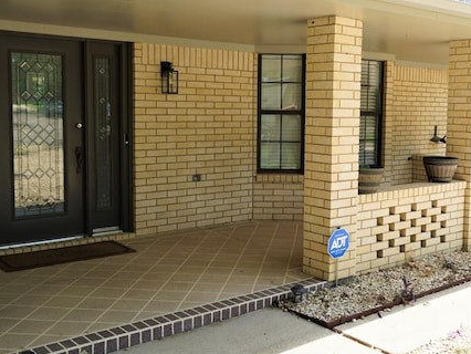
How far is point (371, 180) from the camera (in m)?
5.57
